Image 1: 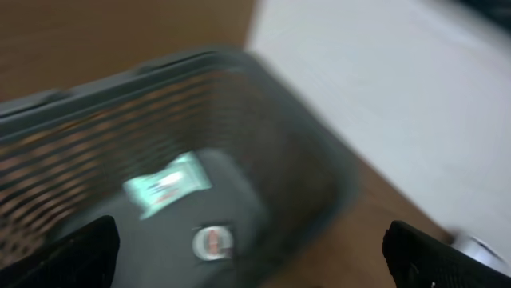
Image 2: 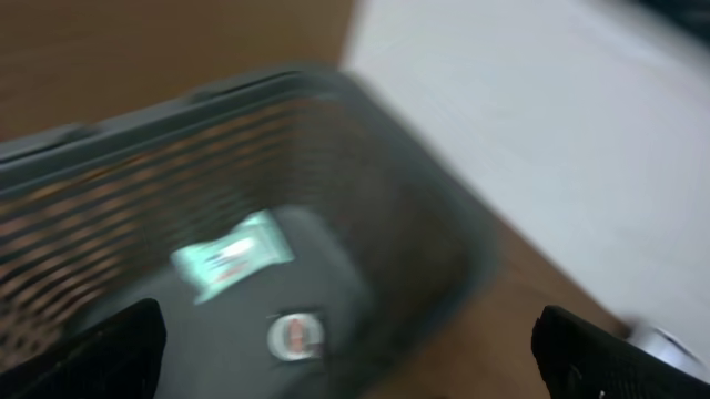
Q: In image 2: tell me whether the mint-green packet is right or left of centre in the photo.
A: left
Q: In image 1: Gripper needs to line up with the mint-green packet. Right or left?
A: left
